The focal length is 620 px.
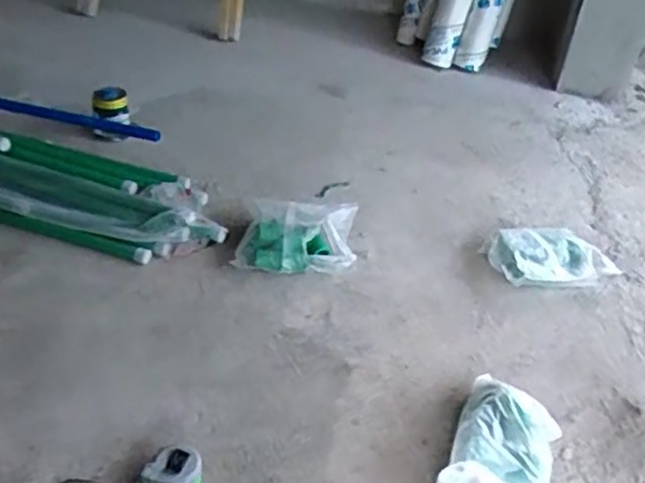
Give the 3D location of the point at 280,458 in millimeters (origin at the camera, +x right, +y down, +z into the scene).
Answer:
(-56, 292, 848)

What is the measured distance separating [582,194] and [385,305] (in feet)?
2.125

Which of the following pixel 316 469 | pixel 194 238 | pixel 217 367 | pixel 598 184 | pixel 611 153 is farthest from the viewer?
pixel 611 153

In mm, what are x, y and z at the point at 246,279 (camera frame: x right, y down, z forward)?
(-135, 67, 1110)

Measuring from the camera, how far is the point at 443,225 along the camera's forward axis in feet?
4.321

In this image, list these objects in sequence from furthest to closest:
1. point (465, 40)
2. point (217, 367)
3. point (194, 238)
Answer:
1. point (465, 40)
2. point (194, 238)
3. point (217, 367)

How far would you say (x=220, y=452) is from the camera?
836 millimetres

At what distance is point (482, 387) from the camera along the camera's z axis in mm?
906

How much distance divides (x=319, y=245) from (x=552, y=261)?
17.42 inches

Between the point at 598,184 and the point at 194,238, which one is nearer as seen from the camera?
the point at 194,238

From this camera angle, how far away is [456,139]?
1611 mm

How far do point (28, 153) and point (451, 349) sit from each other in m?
0.937

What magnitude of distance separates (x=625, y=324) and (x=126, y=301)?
2.894 feet

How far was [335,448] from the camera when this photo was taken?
34.10 inches

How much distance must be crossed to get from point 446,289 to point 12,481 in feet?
2.396

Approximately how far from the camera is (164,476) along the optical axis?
0.768 metres

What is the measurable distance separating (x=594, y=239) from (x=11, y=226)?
1185 mm

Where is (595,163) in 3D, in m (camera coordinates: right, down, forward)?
(0.710, -0.203, 1.586)

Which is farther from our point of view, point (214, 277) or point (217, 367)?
point (214, 277)

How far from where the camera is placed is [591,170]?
5.094ft

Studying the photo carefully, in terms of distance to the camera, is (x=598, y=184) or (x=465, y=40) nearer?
(x=598, y=184)

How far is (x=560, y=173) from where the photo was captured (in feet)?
4.973

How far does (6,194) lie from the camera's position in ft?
3.962
